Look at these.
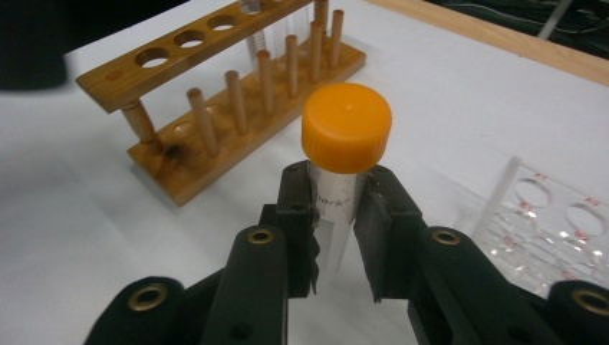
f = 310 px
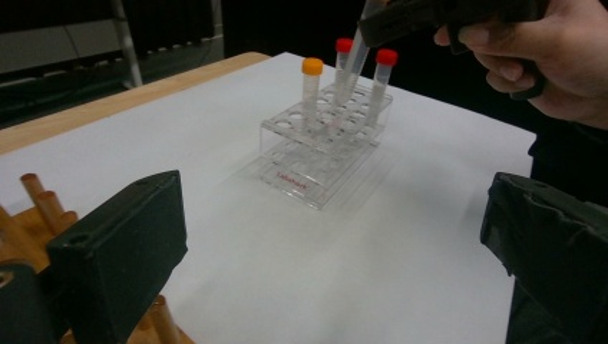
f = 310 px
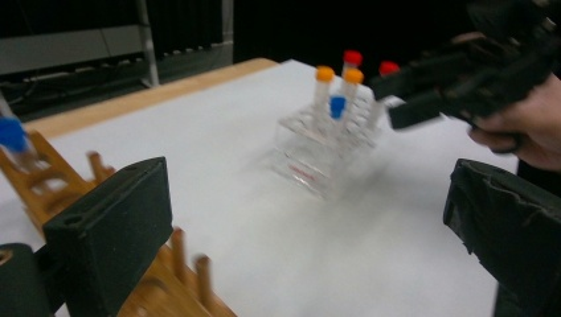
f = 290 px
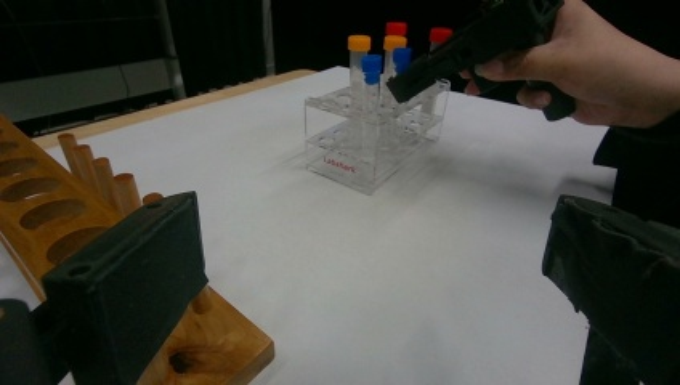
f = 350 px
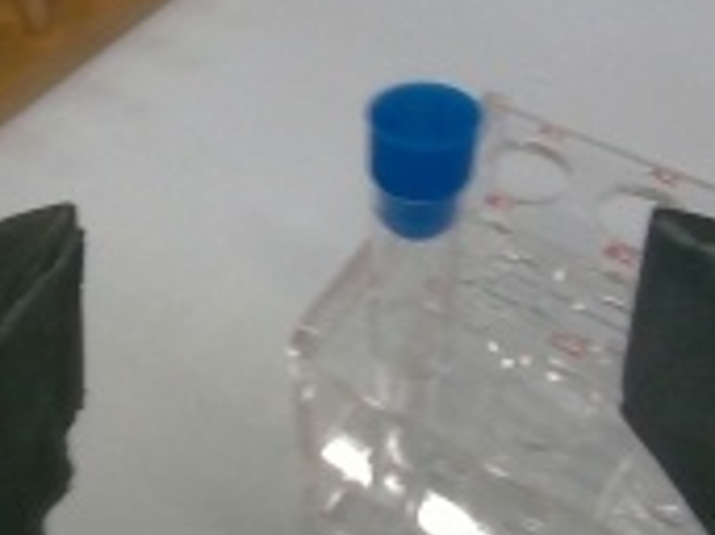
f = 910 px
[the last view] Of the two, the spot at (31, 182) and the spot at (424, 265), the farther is the spot at (31, 182).
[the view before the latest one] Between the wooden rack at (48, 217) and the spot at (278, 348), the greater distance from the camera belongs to the spot at (278, 348).
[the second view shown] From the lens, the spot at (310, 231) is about 297mm away.
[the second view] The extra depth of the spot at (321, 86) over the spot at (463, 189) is 195mm.
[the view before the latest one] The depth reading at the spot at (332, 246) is 261mm.
